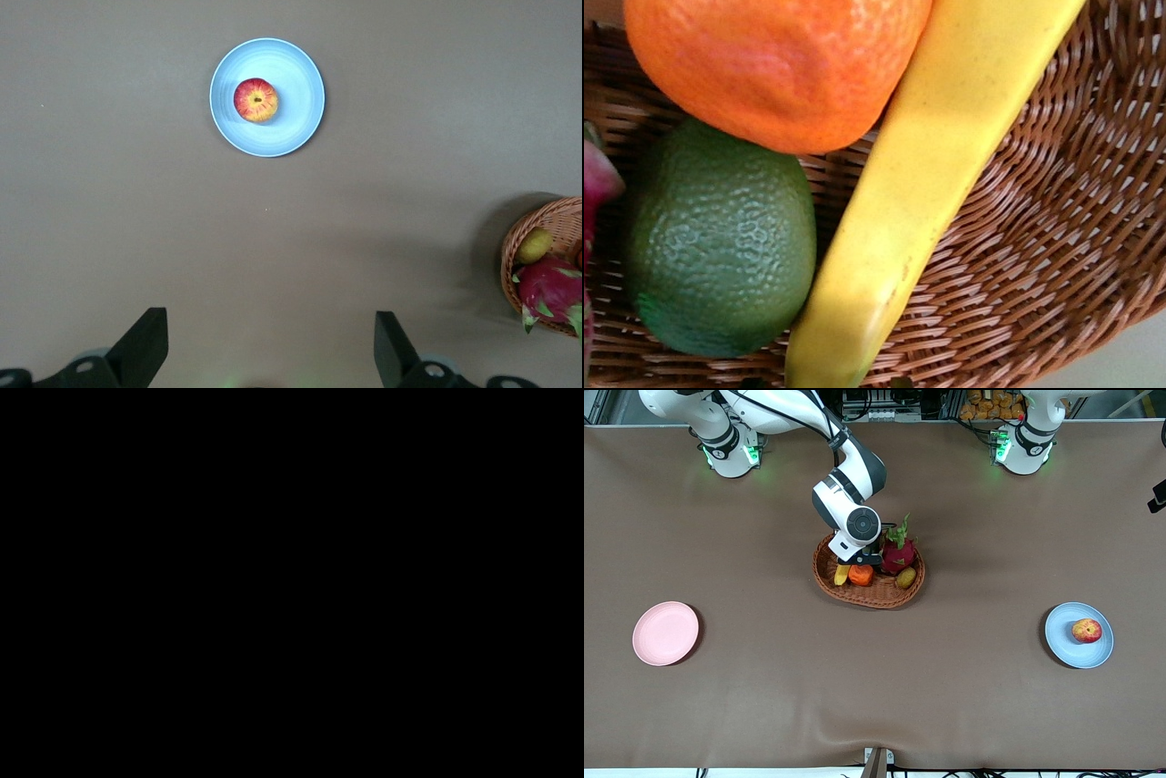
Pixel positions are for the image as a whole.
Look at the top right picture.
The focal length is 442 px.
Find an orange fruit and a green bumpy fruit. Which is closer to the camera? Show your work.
Orange fruit: at (774, 43), depth: about 9.0 cm
Green bumpy fruit: at (723, 254), depth: about 12.6 cm
Comparison: 9.0 < 12.6
Closer: orange fruit
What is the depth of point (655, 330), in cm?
13.8
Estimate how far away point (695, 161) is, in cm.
12.3
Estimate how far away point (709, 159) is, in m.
0.123
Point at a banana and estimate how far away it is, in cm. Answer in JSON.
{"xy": [928, 179], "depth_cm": 13.7}
